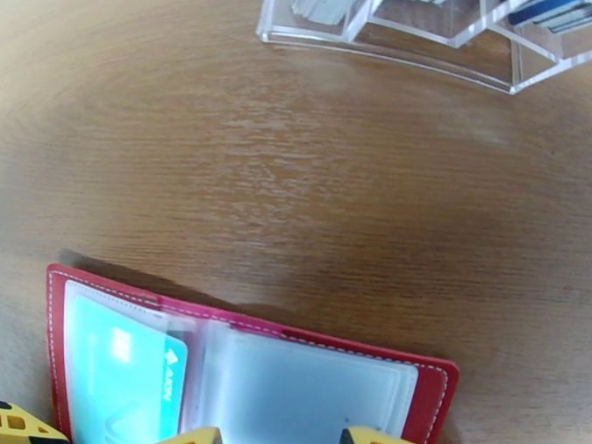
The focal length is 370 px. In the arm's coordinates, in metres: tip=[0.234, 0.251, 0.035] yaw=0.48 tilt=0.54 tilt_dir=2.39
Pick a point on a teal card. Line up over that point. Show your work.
Teal card: pixel (126, 368)
Spot straight below the gripper: (317, 398)
Error right in the image ≈ -0.072 m
Error up in the image ≈ 0.005 m
Image right, in the arm's axes = (cos(yaw), sin(yaw)) = (cos(0.48), sin(0.48)) = (0.887, 0.462)
Image up, in the arm's axes = (-sin(yaw), cos(yaw)) = (-0.462, 0.887)
Move = error right × image right + error up × image up = -0.072 × (0.887, 0.462) + 0.005 × (-0.462, 0.887) = (-0.066, -0.029) m
Goal = tip + move = (0.234, 0.251) + (-0.066, -0.029) = (0.168, 0.222) m
Distance to move = √((-0.066)² + (-0.029)²) = 0.072 m
Already lined up (within 0.02 m)? 0.072 ≥ 0.02, so no
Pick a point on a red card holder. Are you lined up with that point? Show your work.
Red card holder: pixel (428, 379)
Spot straight below the gripper: (317, 398)
Error right in the image ≈ 0.037 m
Error up in the image ≈ 0.006 m
Image right, in the arm's axes = (cos(yaw), sin(yaw)) = (cos(0.48), sin(0.48)) = (0.887, 0.462)
Image up, in the arm's axes = (-sin(yaw), cos(yaw)) = (-0.462, 0.887)
Move = error right × image right + error up × image up = 0.037 × (0.887, 0.462) + 0.006 × (-0.462, 0.887) = (0.030, 0.022) m
Goal = tip + move = (0.234, 0.251) + (0.030, 0.022) = (0.264, 0.273) m
Distance to move = √(0.030² + 0.022²) = 0.037 m
Lined up (within 0.02 m)? 0.037 ≥ 0.02, so no
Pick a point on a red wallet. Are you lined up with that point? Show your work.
Red wallet: pixel (394, 392)
Spot straight below the gripper: (317, 398)
Error right in the image ≈ 0.025 m
Error up in the image ≈ 0.002 m
Image right, in the arm's axes = (cos(yaw), sin(yaw)) = (cos(0.48), sin(0.48)) = (0.887, 0.462)
Image up, in the arm's axes = (-sin(yaw), cos(yaw)) = (-0.462, 0.887)
Move = error right × image right + error up × image up = 0.025 × (0.887, 0.462) + 0.002 × (-0.462, 0.887) = (0.021, 0.013) m
Goal = tip + move = (0.234, 0.251) + (0.021, 0.013) = (0.255, 0.264) m
Distance to move = √(0.021² + 0.013²) = 0.025 m
Lined up (within 0.02 m)? 0.025 ≥ 0.02, so no
